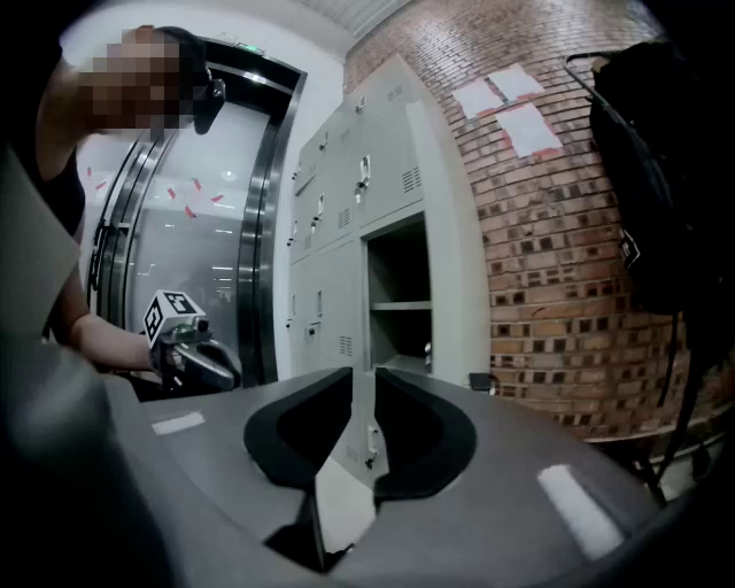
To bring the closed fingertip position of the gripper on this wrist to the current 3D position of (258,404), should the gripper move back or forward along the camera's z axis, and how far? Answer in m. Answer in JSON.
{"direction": "back", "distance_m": 0.055}

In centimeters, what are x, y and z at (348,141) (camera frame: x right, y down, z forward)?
(-8.4, -64.3, 61.2)

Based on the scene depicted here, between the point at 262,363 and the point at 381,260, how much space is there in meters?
0.806

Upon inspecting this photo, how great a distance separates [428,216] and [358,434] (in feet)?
2.266

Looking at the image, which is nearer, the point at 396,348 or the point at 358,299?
the point at 358,299

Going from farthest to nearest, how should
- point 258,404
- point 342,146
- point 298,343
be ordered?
point 298,343 → point 342,146 → point 258,404

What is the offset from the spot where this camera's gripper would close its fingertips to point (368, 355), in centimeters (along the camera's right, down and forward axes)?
(0.7, 13.7, 38.4)

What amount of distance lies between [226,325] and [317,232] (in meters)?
0.771

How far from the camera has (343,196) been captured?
60.7 centimetres

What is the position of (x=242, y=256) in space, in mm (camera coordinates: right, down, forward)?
(-776, -211, 931)

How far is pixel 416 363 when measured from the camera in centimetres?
51.8

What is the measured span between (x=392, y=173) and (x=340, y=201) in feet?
0.822

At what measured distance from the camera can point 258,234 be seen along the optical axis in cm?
99.5

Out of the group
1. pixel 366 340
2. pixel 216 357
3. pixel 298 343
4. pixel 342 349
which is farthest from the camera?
pixel 298 343

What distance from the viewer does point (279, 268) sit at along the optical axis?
911 millimetres

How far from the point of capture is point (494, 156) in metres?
0.552

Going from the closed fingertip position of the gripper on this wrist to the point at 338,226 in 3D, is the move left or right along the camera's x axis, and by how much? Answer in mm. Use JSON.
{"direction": "left", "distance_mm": 104}

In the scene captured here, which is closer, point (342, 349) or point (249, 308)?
point (342, 349)

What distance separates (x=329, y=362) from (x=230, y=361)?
17.84 inches

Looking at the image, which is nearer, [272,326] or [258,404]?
[258,404]

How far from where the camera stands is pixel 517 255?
52.5 centimetres

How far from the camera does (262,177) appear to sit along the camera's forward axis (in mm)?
1021

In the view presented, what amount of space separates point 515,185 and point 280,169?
1306mm

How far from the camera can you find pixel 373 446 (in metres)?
0.444

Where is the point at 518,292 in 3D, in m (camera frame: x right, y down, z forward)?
(0.552, 0.006, 0.520)

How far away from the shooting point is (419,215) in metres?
0.391

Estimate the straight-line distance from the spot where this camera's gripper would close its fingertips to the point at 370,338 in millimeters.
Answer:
407
